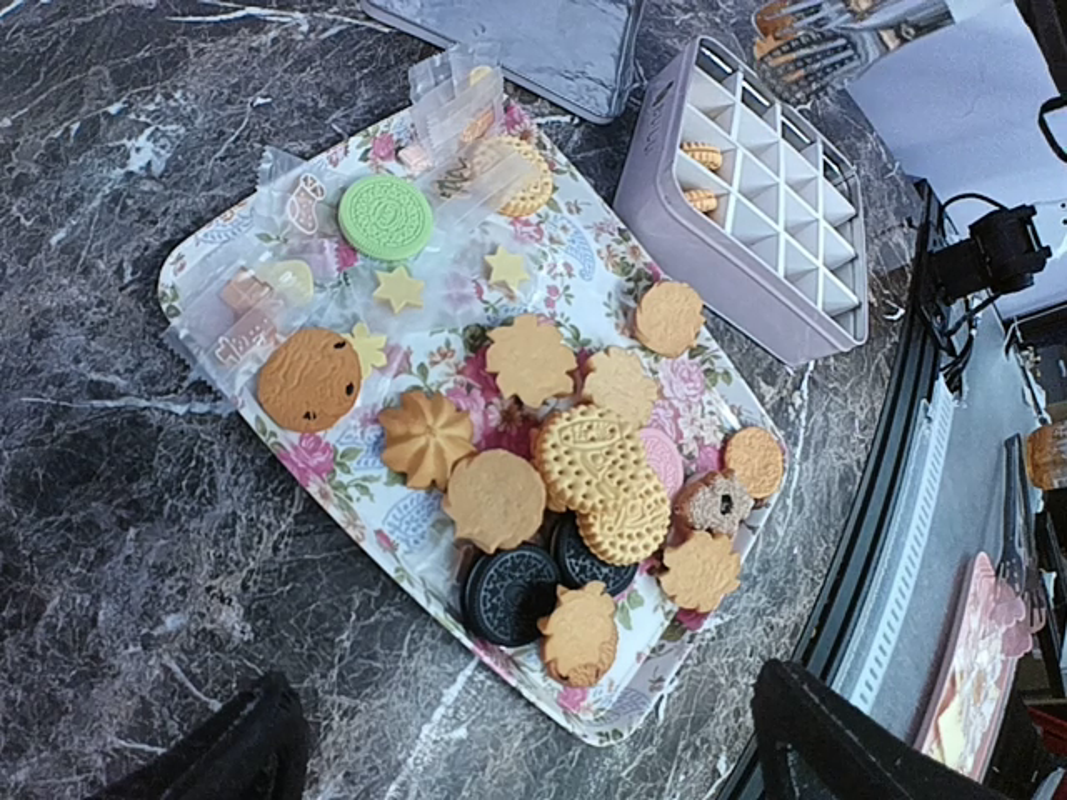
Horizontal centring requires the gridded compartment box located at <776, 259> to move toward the left.
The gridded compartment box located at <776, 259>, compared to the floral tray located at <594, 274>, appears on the right side in the image.
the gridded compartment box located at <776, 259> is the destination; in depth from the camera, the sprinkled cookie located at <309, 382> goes farther
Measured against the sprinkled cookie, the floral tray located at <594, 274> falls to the right in the image.
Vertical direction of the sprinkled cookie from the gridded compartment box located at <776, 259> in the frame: down
